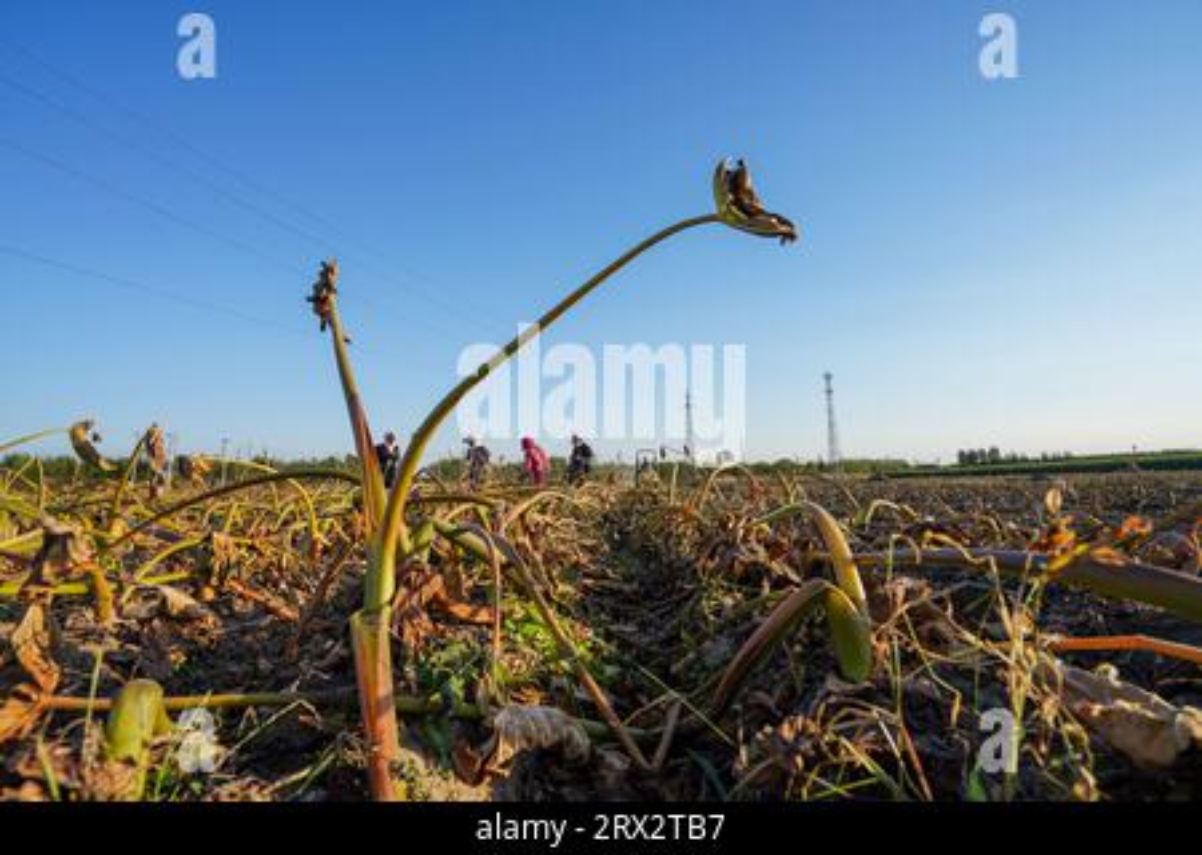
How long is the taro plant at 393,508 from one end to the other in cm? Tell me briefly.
Looks like 59.4 centimeters.
